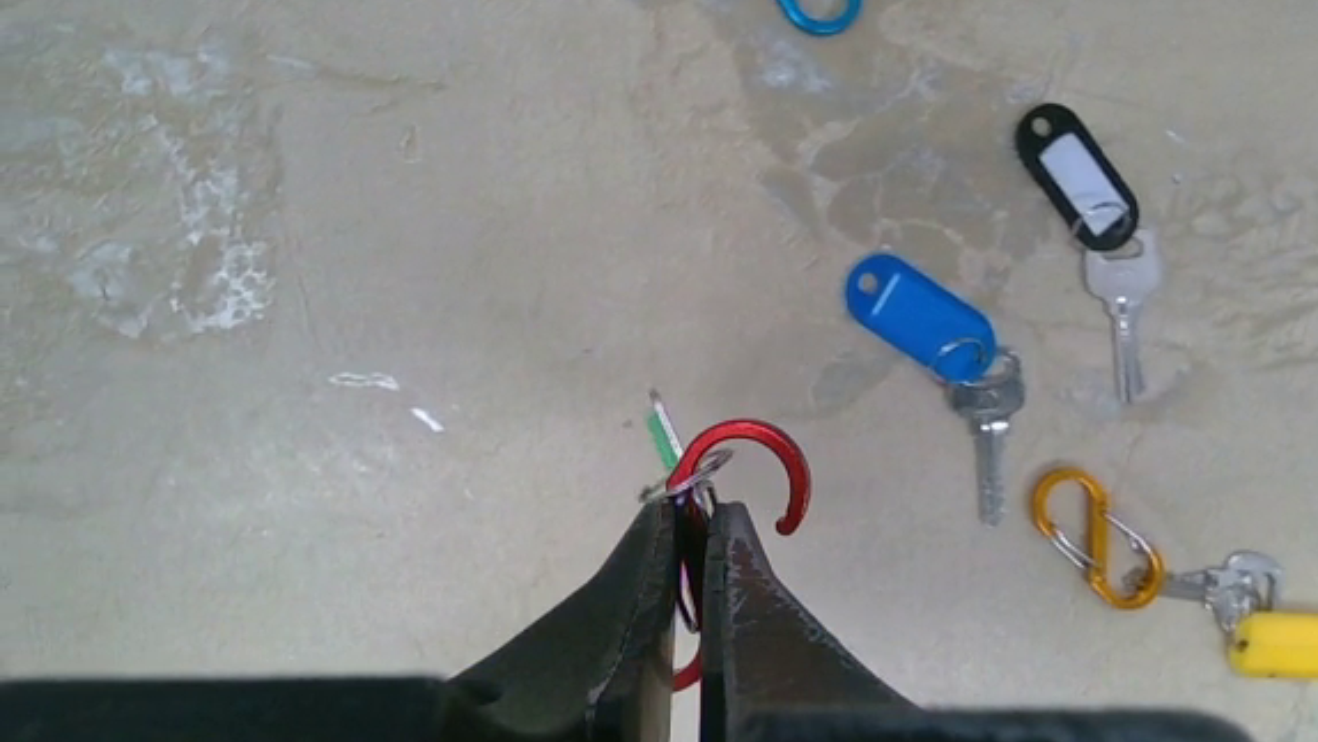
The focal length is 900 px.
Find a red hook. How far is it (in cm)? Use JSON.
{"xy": [742, 428], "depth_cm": 15.1}
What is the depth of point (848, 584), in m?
0.260
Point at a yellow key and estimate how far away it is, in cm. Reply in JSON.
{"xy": [1277, 642], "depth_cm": 27.7}
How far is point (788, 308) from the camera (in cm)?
25.4
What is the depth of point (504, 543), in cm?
24.4
